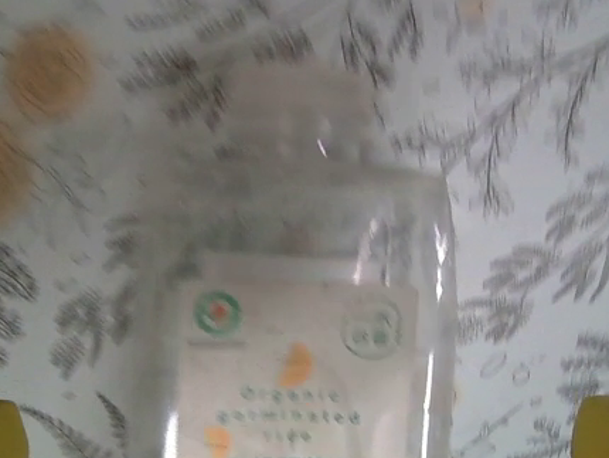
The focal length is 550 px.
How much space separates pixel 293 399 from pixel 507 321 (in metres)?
0.092

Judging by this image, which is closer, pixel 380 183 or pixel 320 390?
pixel 320 390

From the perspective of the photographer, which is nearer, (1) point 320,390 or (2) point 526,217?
(1) point 320,390

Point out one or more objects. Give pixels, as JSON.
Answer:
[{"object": "clear bottle", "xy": [298, 349]}]

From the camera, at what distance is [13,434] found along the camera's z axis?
91mm

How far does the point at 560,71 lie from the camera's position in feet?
0.607

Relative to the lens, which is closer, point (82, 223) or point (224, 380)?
point (224, 380)

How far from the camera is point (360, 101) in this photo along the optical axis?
0.182 metres

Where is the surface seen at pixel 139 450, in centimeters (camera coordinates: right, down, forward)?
(-5.9, 7.8, 19.4)

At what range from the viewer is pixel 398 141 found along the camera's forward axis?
18.5cm

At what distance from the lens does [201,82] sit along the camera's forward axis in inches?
6.99

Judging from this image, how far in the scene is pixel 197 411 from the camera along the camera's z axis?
0.140m

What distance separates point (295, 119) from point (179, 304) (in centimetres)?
7.6

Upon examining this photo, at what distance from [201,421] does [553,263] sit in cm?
13.1

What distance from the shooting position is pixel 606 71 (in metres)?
0.186

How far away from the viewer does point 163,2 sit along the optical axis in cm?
17.3

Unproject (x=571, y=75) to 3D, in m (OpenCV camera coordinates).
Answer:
(0.089, -0.051, 0.185)

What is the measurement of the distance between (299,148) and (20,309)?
109 mm
